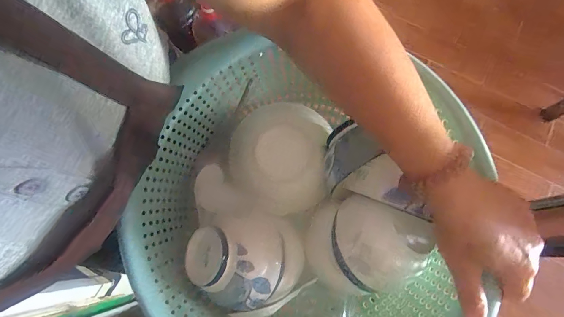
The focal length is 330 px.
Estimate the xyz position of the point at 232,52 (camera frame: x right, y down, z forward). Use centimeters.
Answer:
(-5.2, -11.2, 35.3)

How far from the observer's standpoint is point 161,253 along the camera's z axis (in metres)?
0.377

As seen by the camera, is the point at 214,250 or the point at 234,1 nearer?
the point at 234,1

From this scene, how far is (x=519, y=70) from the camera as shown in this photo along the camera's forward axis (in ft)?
5.221

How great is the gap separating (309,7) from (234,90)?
18.6 centimetres

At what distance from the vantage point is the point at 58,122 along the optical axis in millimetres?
187

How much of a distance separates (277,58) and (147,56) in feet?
0.618

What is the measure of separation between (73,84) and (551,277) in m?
1.593

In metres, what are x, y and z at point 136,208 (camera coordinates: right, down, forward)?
(-0.150, 0.051, 0.343)

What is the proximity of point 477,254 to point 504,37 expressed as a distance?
1.758 meters

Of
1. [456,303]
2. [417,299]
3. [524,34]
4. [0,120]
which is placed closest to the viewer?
[0,120]

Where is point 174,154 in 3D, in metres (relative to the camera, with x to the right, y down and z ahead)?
(-0.126, -0.005, 0.393)

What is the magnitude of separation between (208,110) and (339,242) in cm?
21.9

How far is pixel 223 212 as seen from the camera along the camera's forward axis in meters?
0.441

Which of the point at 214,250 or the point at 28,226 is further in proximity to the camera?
the point at 214,250

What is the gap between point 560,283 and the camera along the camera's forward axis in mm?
1232

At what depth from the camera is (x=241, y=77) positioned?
0.393 metres

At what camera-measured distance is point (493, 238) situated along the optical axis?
25.3 cm

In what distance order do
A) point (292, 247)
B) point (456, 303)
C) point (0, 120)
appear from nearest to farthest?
point (0, 120) → point (456, 303) → point (292, 247)

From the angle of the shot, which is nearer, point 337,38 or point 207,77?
point 337,38

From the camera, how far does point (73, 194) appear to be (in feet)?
0.680

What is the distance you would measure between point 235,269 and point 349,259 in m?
0.120

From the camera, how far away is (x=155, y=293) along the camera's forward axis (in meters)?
0.335
